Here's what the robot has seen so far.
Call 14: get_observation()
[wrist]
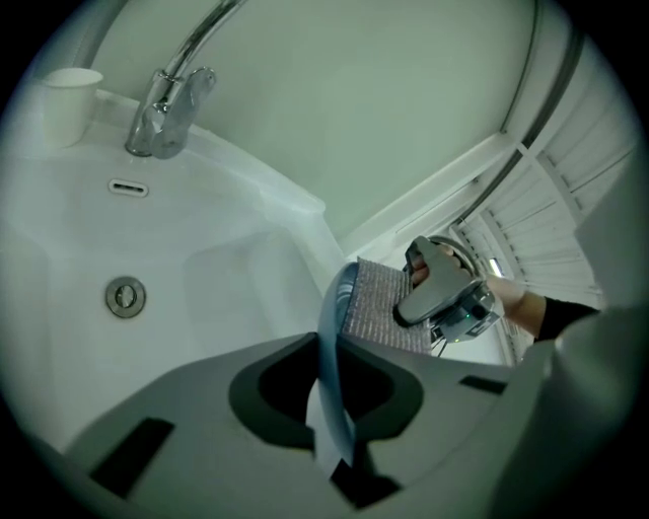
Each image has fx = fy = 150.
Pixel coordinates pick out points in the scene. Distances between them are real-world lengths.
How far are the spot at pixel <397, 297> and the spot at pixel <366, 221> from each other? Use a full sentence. The Euclidean distance from the spot at pixel <397, 297> to the spot at pixel <366, 221> measures 48.5 inches.
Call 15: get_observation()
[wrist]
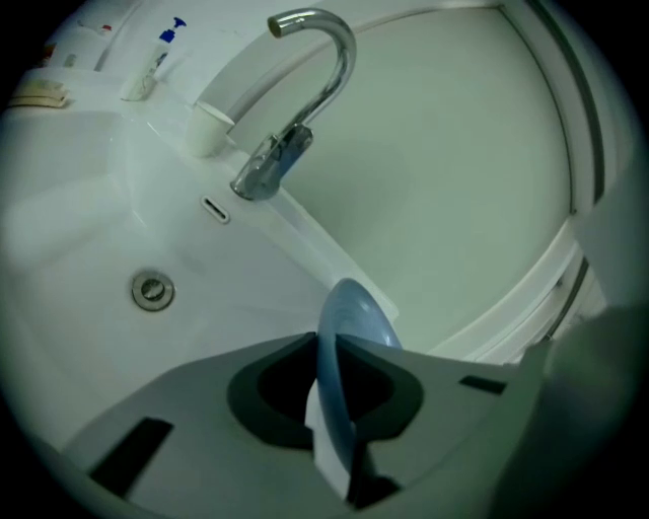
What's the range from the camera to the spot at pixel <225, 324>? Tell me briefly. The depth of the spot at pixel <225, 324> is 8.2 inches.
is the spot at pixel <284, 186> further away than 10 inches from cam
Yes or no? yes
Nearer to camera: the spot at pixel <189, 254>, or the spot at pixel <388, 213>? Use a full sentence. Comparing how far the spot at pixel <189, 254> and the spot at pixel <388, 213> are from the camera, the nearer is the spot at pixel <189, 254>.
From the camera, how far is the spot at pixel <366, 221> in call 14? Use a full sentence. The spot at pixel <366, 221> in call 14 appears at a camera distance of 50.1 inches.
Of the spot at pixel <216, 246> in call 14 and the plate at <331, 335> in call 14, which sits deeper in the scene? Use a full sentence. In terms of distance to the camera, between the spot at pixel <216, 246> in call 14 and the plate at <331, 335> in call 14 the larger belongs to the spot at pixel <216, 246> in call 14.
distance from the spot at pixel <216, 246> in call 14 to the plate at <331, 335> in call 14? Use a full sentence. The distance separating the spot at pixel <216, 246> in call 14 and the plate at <331, 335> in call 14 is roughly 10.7 inches.
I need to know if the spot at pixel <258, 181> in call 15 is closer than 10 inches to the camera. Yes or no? yes
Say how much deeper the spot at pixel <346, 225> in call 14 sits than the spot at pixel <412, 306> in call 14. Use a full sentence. The front-to-back separation from the spot at pixel <412, 306> in call 14 back to the spot at pixel <346, 225> in call 14 is 41.3 inches.
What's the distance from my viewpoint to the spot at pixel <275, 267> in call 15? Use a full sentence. The distance between the lens and the spot at pixel <275, 267> in call 15 is 9.6 inches.
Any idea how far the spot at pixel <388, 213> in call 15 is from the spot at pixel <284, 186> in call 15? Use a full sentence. The estimated distance from the spot at pixel <284, 186> in call 15 to the spot at pixel <388, 213> in call 15 is 12.8 inches.
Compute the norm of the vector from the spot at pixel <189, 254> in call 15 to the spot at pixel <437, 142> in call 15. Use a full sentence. As the crow flies, the spot at pixel <189, 254> in call 15 to the spot at pixel <437, 142> in call 15 is 26.3 inches.
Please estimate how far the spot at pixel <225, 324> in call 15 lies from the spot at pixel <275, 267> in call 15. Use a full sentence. The spot at pixel <275, 267> in call 15 lies at a distance from the spot at pixel <225, 324> in call 15 of about 4.9 inches.
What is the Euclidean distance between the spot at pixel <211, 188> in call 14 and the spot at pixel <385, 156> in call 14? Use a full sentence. The real-world distance between the spot at pixel <211, 188> in call 14 and the spot at pixel <385, 156> in call 14 is approximately 29.4 inches.
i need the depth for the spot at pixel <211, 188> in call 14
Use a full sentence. From the lens, the spot at pixel <211, 188> in call 14 is about 8.3 inches away.
